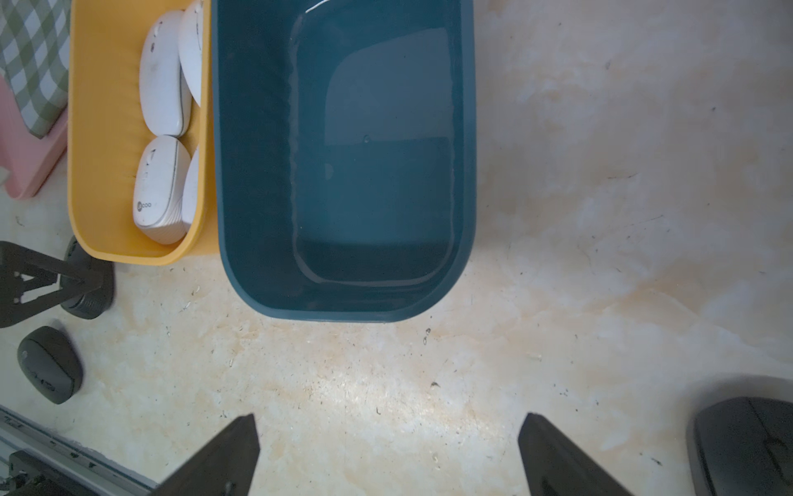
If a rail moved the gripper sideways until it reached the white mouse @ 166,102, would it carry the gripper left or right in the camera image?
left
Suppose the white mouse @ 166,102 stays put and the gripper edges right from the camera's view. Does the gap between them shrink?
no
